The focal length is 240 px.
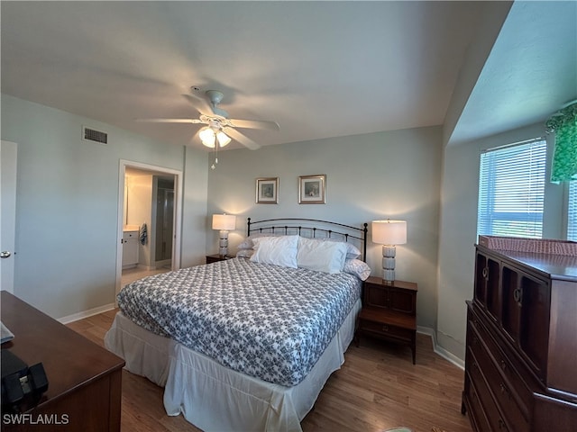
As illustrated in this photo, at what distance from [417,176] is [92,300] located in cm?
463

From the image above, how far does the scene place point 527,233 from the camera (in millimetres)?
1991

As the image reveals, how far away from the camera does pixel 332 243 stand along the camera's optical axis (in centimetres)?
304

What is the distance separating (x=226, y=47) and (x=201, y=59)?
0.86ft

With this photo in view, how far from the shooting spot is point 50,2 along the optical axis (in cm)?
137

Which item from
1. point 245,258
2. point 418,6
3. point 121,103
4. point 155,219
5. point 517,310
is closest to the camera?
point 517,310

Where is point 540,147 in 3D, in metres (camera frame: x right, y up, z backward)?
(2.02, 0.55, -1.92)

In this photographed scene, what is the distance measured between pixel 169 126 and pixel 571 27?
3.64 metres

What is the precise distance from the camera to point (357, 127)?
3.15 m

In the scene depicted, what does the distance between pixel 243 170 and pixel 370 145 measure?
2212 mm

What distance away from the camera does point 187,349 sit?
5.74ft

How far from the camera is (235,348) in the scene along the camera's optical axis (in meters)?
1.54

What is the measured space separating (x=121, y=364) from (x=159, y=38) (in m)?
1.91

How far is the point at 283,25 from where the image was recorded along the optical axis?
4.83 feet

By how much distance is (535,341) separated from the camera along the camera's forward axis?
0.95m

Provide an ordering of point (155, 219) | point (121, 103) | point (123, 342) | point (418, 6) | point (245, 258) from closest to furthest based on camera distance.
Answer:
point (418, 6), point (123, 342), point (121, 103), point (245, 258), point (155, 219)

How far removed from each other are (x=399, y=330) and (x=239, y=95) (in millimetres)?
2873

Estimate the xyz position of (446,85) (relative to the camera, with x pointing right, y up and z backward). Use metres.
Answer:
(1.37, 1.13, -2.07)

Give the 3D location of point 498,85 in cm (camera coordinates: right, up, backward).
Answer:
(124, 77, -141)

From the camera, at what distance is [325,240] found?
3.17 metres

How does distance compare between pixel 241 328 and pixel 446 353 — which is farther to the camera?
pixel 446 353

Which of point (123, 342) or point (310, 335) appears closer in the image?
point (310, 335)

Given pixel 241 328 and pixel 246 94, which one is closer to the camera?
pixel 241 328
